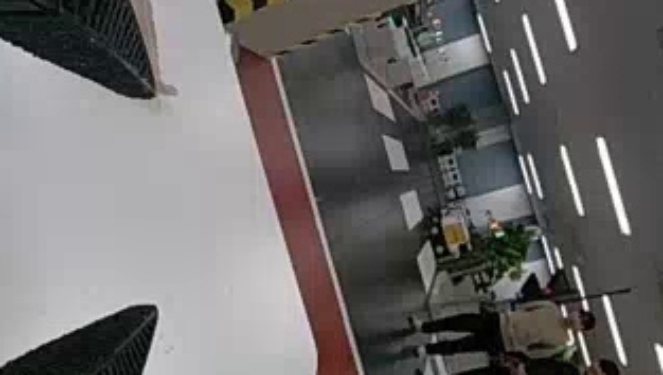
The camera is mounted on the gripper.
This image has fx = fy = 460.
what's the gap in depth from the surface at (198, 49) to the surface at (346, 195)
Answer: 3540 mm
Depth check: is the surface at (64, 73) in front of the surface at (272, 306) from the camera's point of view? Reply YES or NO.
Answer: YES
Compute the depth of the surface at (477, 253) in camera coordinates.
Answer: 8453 mm
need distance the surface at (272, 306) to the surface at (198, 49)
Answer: 313 mm
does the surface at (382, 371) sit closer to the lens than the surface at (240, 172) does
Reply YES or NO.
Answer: NO
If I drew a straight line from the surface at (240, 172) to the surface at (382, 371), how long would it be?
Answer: 3443 mm
